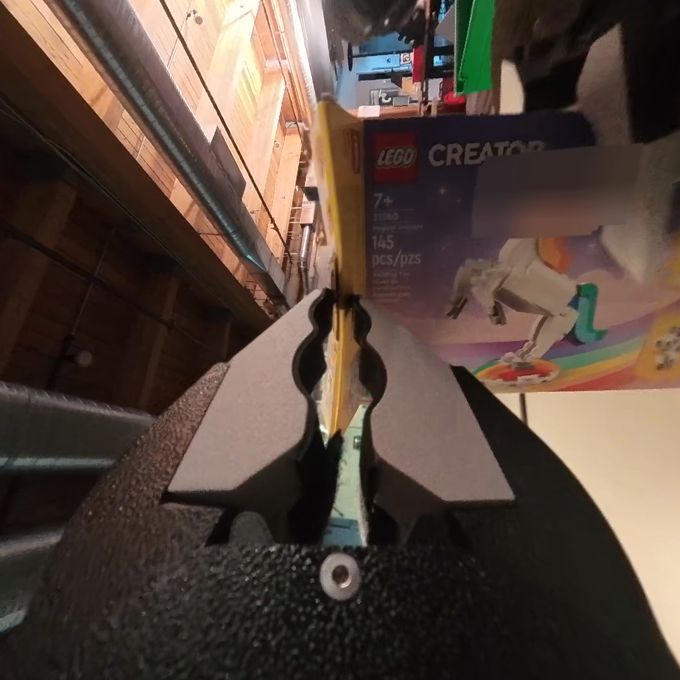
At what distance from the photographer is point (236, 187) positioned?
3.530m

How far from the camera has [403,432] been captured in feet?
0.252

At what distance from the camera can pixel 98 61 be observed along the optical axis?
208.0cm

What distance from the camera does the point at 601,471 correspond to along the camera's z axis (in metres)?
0.293

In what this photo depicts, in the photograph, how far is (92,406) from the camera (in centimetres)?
227.7

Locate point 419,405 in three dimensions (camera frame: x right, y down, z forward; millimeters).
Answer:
(19, 15, 84)

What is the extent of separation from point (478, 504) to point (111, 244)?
375.3 centimetres

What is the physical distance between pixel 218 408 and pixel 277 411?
14mm

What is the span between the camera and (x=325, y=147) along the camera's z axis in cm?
12.7

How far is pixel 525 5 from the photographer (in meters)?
0.153

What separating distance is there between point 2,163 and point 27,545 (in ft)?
7.555

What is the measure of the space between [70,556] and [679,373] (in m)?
0.272

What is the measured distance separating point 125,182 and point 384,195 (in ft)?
9.978

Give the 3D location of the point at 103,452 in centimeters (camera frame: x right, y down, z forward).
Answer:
(-161.6, 76.4, 237.8)

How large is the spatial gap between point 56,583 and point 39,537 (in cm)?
267.5

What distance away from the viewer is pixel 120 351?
128.37 inches

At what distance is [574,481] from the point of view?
6.8 centimetres

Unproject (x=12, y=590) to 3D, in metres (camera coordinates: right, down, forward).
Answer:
(-1.644, 1.251, 1.759)
